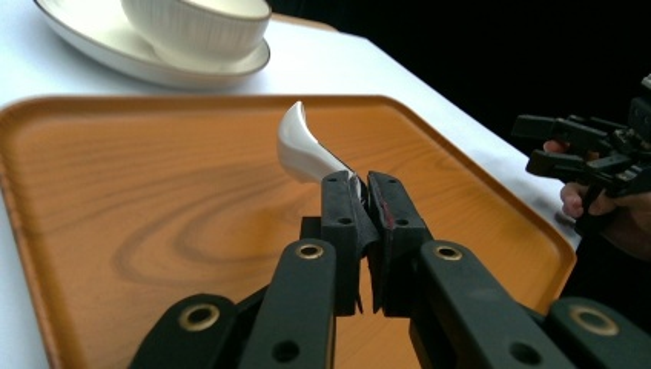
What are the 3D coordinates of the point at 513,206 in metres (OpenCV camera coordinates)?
(0.199, 0.023, 0.351)

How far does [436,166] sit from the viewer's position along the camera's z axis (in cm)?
35.5

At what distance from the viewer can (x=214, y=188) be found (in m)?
0.21

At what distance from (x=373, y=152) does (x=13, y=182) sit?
0.26 meters

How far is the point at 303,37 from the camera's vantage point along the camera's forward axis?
0.51m

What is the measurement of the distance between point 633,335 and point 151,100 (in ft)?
0.84

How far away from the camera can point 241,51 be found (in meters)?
0.27

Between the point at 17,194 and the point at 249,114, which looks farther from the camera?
the point at 249,114

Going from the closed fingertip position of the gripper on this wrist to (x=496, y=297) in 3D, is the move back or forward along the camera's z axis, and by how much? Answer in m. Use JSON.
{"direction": "back", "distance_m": 0.056}

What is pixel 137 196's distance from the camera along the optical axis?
179 mm

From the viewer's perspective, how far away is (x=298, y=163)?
0.17 m

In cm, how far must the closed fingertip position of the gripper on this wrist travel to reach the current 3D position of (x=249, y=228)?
9.8

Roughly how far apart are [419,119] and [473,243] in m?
0.18

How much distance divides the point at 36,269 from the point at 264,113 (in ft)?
0.65

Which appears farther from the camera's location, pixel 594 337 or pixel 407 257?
pixel 407 257

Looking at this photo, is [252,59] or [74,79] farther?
[252,59]

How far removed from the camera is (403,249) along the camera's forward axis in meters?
0.08

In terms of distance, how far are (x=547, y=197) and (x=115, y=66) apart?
48.5 cm

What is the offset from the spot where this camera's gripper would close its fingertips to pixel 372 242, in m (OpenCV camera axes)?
(0.003, 0.008, -0.025)

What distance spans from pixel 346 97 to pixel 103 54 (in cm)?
22.2

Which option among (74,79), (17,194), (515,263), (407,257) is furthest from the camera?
(515,263)

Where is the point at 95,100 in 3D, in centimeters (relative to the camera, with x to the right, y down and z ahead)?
(-14.2, -5.2, 20.5)

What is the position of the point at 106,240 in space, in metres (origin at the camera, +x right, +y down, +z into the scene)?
(-0.102, 0.026, 0.154)

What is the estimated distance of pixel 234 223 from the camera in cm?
19.2

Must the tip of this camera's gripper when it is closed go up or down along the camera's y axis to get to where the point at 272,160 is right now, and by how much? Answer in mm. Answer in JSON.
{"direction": "up", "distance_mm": 25}

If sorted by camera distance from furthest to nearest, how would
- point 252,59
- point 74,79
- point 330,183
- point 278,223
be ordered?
1. point 252,59
2. point 74,79
3. point 278,223
4. point 330,183

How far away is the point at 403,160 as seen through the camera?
0.33 meters
